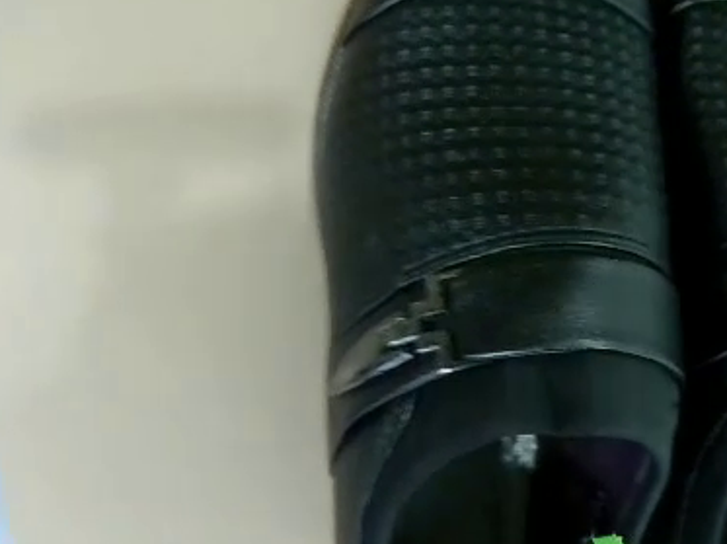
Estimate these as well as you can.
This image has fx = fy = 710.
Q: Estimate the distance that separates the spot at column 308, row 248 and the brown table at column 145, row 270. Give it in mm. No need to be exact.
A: 52 millimetres
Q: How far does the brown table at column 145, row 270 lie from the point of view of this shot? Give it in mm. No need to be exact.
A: 214 millimetres
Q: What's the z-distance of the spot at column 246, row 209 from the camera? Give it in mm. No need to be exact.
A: 215 millimetres
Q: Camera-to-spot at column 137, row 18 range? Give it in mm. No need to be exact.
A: 199 millimetres
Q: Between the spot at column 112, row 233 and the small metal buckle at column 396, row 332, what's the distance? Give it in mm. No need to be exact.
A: 105 millimetres
